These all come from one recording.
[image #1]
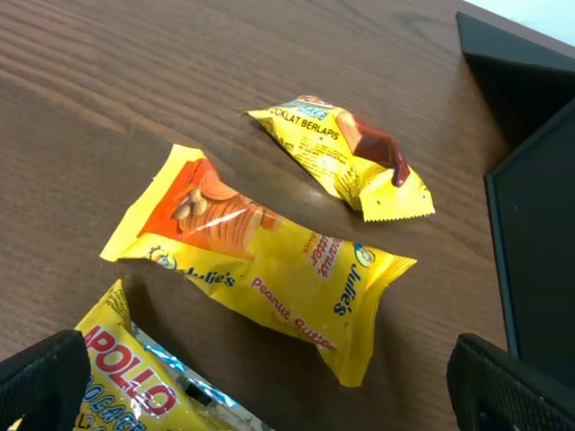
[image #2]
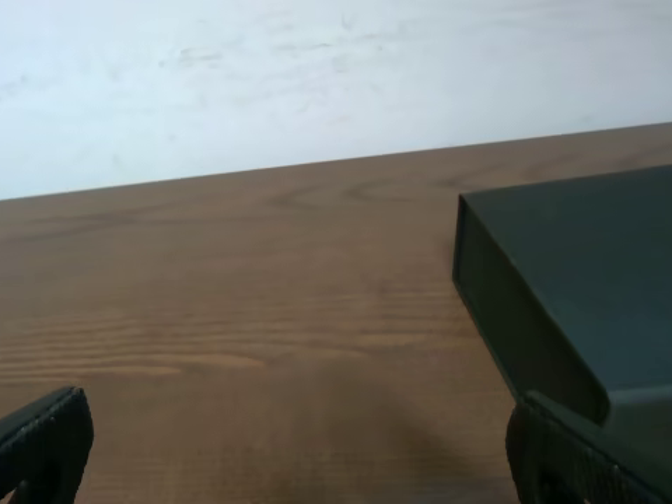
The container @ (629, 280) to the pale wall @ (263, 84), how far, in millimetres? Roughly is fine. 467 mm
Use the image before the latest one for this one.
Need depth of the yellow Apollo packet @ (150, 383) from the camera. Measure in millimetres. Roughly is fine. 109 mm
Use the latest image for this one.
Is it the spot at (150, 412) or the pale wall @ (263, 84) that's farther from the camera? the pale wall @ (263, 84)
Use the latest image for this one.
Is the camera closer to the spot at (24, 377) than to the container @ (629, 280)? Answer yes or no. no
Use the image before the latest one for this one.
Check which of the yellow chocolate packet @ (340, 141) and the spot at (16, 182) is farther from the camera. the yellow chocolate packet @ (340, 141)
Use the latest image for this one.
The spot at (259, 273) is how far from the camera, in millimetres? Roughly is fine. 412 mm
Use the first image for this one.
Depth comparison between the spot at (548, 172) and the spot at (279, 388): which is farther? the spot at (548, 172)
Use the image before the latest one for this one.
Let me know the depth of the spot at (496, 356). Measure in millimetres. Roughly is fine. 81 mm
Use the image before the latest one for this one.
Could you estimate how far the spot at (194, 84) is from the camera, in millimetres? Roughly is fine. 233 mm
